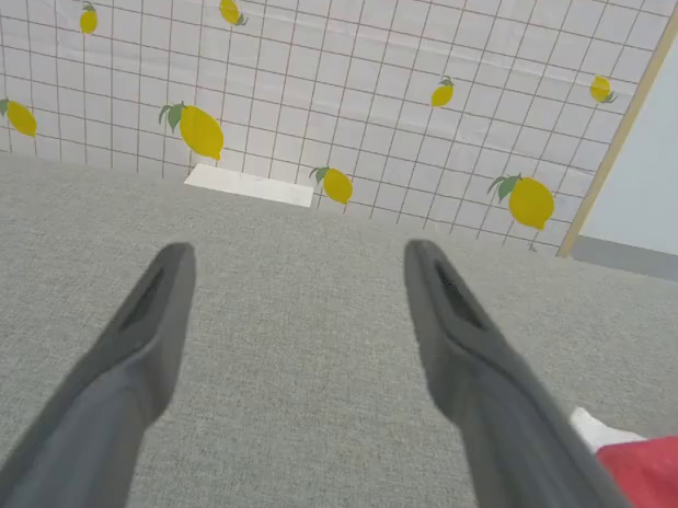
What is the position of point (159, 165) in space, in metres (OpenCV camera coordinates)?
(-0.332, -0.164, 0.946)

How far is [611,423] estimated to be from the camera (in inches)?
11.68

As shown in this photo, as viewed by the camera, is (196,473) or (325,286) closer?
(196,473)

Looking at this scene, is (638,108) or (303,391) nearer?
(303,391)

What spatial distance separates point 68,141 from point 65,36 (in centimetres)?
19.6

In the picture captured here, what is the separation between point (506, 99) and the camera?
0.871 meters

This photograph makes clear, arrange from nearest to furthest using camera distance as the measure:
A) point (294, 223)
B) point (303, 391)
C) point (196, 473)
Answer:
point (196, 473), point (303, 391), point (294, 223)

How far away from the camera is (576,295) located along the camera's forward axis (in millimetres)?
410

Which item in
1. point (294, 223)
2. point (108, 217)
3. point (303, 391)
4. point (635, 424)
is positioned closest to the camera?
point (303, 391)

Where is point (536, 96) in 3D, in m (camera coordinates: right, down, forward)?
(0.310, -0.252, 0.867)

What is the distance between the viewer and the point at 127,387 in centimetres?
7.5

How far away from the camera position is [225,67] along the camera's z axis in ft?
2.799

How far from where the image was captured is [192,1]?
79.8 centimetres

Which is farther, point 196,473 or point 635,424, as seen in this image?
point 635,424

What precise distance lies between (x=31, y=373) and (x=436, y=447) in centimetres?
19.0

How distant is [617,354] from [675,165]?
93.0 cm

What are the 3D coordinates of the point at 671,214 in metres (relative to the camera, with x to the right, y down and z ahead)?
(0.683, -0.086, 1.165)

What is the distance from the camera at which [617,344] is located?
362mm

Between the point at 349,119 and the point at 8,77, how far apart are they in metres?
0.615

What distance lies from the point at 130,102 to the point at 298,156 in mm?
311

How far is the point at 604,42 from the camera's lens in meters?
0.821

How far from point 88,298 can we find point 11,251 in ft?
0.232

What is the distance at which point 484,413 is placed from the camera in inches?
3.06
